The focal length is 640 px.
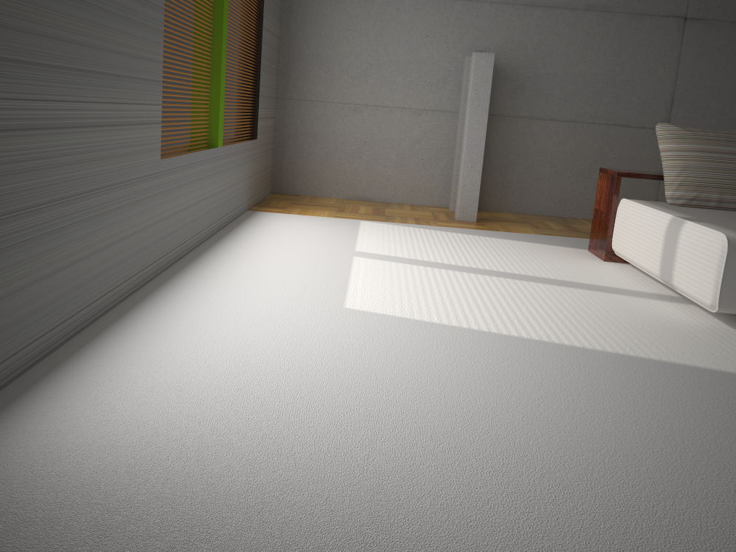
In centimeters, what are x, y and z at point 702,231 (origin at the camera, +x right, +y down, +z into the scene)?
(193, -26, 369)

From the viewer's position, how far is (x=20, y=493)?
1.66 meters

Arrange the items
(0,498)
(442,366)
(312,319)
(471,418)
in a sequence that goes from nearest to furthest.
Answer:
(0,498) < (471,418) < (442,366) < (312,319)

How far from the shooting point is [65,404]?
2127 millimetres

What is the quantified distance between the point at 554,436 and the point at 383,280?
1928 mm

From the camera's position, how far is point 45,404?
6.94ft

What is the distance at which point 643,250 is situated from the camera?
4.44m

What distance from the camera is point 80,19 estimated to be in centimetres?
241

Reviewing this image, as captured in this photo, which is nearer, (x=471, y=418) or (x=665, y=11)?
(x=471, y=418)

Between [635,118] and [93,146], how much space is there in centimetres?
624

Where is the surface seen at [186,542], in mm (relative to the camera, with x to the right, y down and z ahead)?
(-420, 616, 1540)

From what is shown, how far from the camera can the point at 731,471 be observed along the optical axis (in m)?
2.06

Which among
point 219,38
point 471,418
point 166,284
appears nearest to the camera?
point 471,418

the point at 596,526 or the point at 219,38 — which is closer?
the point at 596,526

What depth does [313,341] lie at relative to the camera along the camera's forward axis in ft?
9.41

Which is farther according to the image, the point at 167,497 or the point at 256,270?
the point at 256,270

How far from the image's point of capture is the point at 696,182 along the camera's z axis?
4.63 metres

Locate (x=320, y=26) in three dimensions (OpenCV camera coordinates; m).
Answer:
(-0.53, -2.77, 6.94)

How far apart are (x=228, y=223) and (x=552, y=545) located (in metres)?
4.18

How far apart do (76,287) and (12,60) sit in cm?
98

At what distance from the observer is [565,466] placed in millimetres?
2016

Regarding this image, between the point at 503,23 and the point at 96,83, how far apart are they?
17.7 ft

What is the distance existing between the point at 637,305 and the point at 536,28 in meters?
4.18
